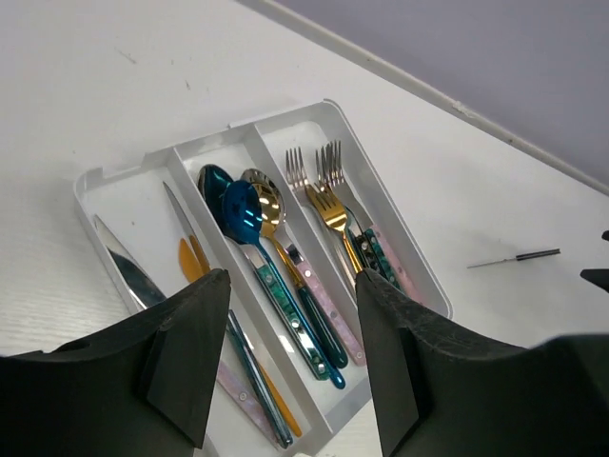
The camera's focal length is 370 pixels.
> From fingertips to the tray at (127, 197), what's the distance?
20.3 centimeters
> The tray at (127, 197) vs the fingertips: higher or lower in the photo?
higher
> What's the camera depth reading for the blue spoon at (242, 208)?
30.6 centimeters
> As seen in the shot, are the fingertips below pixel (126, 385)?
no
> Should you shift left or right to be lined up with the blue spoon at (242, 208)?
left
